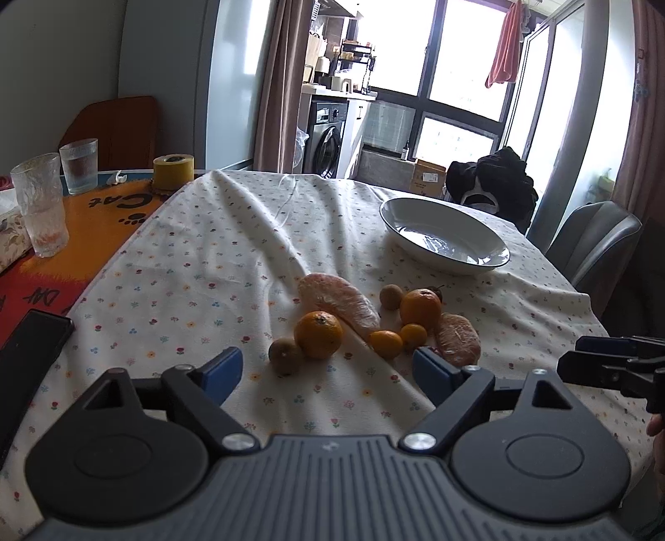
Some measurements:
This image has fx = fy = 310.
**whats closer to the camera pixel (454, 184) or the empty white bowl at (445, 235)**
The empty white bowl at (445, 235) is closest.

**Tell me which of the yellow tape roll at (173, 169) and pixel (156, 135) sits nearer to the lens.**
The yellow tape roll at (173, 169), it seems.

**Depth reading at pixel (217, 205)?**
About 17.7 inches from the camera.

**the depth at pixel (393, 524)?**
Around 1.5 inches.

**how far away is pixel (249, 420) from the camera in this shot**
Roughly 7.5 inches from the viewpoint.

